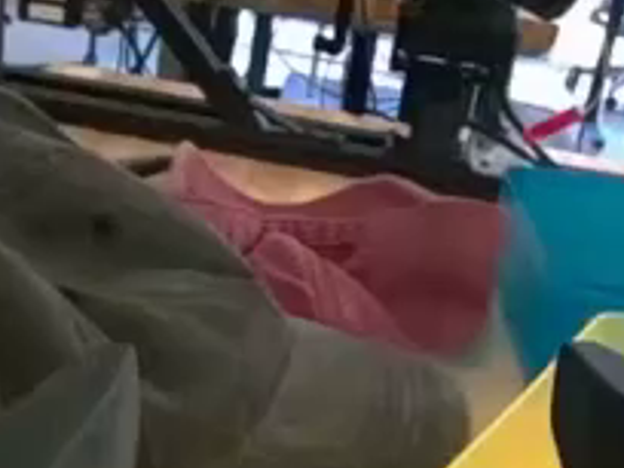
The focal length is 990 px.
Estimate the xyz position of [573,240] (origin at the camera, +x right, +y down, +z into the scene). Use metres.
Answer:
(0.163, 0.004, 0.626)

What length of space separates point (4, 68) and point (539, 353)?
54.8 centimetres

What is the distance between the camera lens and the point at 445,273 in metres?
0.538

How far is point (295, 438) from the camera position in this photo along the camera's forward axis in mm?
354

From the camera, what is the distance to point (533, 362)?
502 mm

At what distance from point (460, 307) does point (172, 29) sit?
0.351 meters

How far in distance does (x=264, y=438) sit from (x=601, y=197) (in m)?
0.347

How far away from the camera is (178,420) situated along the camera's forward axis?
1.114ft

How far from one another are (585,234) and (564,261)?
0.071 feet

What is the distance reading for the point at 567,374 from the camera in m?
0.104

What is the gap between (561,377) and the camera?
0.106 meters

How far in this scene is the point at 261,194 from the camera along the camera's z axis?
717 millimetres

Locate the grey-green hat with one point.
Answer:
[68, 338]

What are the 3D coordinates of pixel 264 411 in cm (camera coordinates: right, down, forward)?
(-1.7, 6.3, 35.4)

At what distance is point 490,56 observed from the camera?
0.713 m
